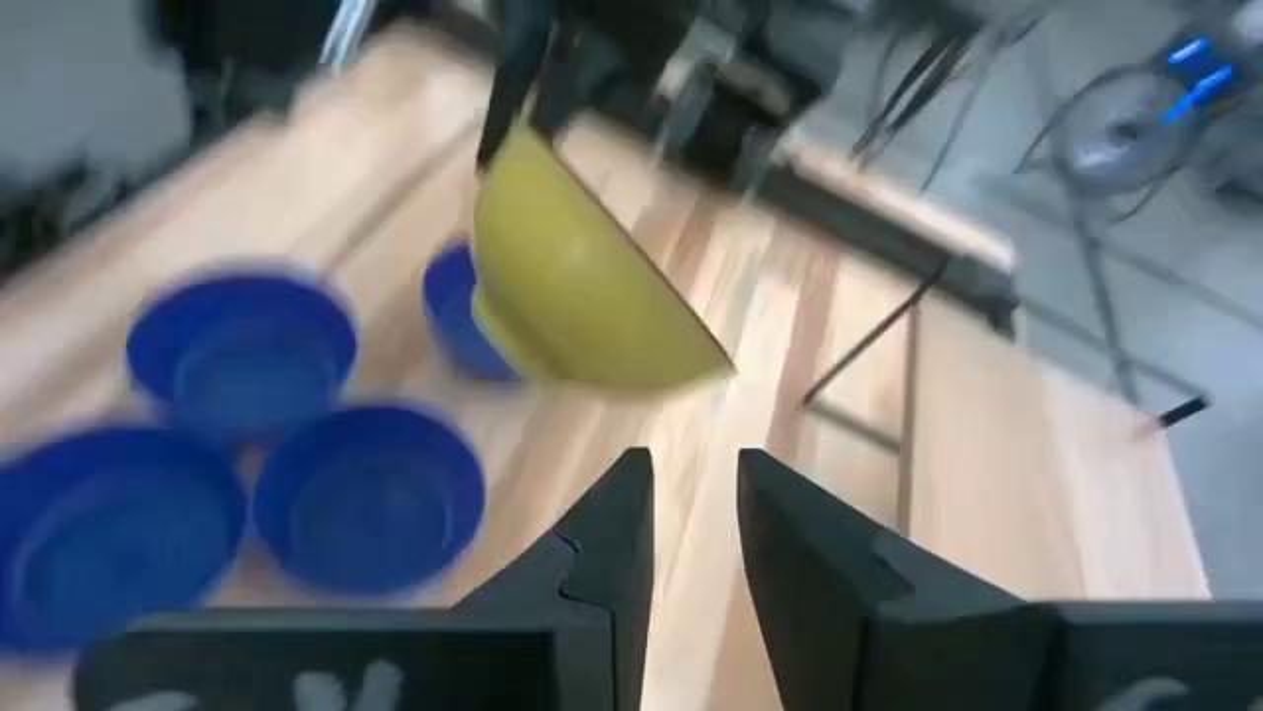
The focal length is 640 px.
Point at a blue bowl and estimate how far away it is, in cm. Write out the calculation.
Position in the image: (370, 494)
Edge pixels: (327, 415), (412, 584)
Size in pixels = sqrt((412 - 327)^2 + (584 - 415)^2) = 189 px
Actual size ≈ 10.9 cm
Distance = focal length * actual size / size in pixels = 640 * 10.9 / 189 = 36.9 cm
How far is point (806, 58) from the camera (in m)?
0.235
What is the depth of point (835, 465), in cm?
51.3
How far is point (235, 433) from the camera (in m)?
0.373
